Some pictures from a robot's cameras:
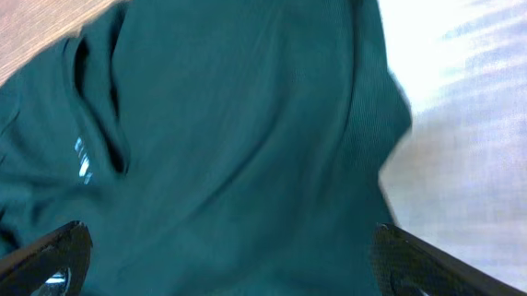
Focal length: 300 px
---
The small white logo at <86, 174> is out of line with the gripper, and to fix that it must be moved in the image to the right.
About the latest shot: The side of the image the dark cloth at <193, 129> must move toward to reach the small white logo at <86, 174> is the left.
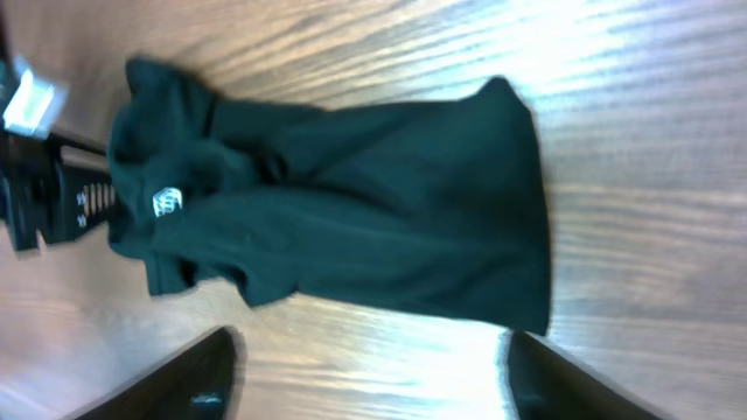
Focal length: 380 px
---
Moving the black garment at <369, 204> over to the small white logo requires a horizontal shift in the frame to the left.
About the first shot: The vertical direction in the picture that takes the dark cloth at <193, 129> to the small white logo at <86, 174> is down.
